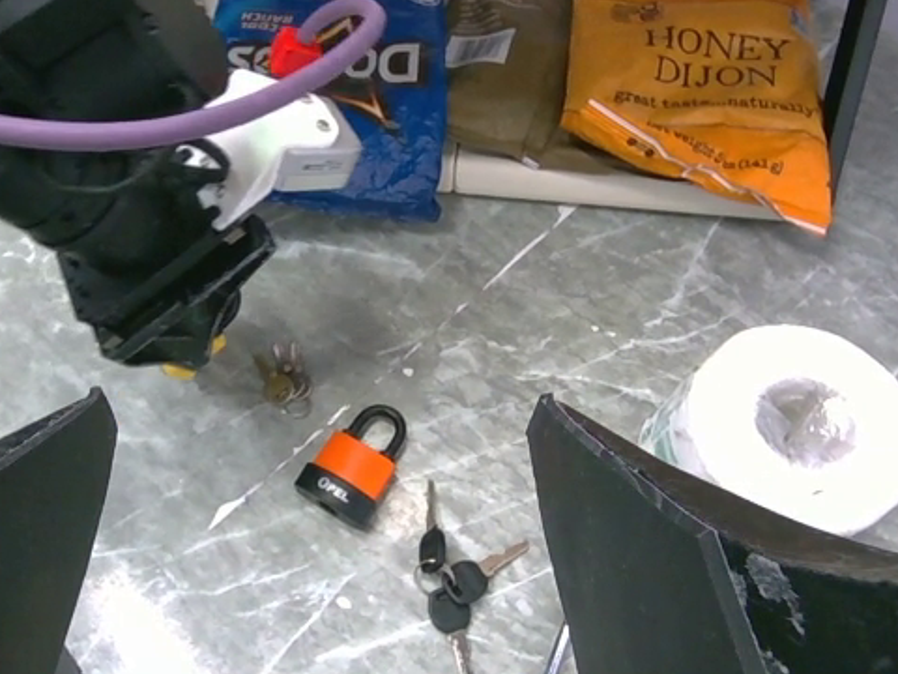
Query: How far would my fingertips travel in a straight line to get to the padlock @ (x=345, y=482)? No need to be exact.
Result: 27cm.
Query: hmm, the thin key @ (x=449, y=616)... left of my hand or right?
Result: Right.
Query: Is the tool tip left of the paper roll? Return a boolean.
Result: True
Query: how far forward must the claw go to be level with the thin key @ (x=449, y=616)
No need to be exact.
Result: 5cm.
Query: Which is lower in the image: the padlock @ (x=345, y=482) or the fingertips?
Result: The padlock @ (x=345, y=482).
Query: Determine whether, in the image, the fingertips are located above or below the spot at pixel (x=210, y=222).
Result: Below.
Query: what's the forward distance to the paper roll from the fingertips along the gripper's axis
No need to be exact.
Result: 10cm.
